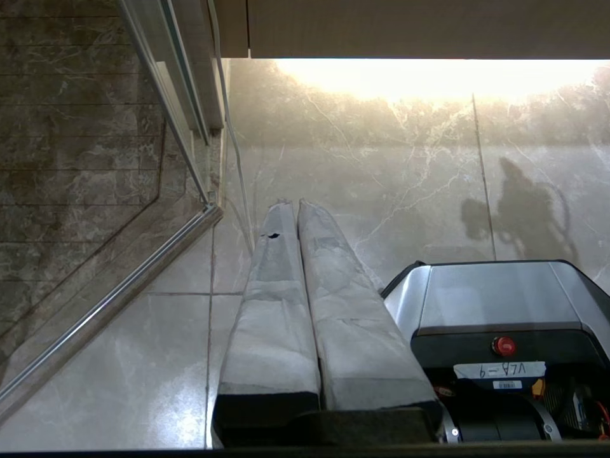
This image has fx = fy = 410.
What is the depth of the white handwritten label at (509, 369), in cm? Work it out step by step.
Physical size ~ 11.7 cm
Edge pixels: (454, 371), (545, 368)
Size in the image = sqrt((545 - 454)**2 + (371 - 368)**2) = 91 px
Depth = focal length * physical size / size in the image = 410 * 11.7 / 91 = 52.7 cm
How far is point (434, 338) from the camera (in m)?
0.525
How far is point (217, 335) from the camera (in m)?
0.757
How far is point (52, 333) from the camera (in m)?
0.728
